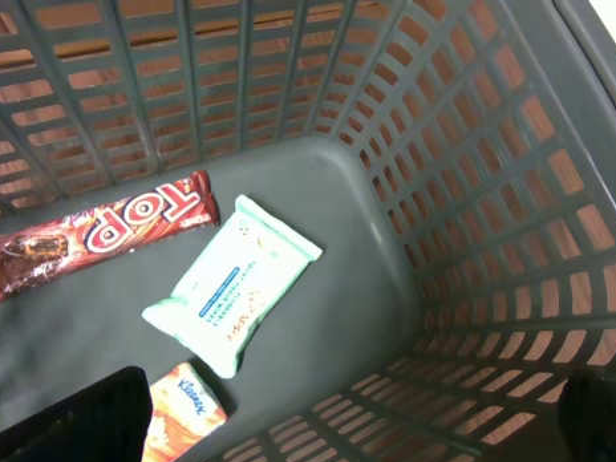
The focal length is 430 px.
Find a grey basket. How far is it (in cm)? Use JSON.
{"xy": [479, 179], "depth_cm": 30.1}
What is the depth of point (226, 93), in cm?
31.5
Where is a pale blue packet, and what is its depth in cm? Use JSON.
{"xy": [247, 267], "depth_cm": 35.7}
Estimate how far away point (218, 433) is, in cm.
33.0
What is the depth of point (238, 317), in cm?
34.3
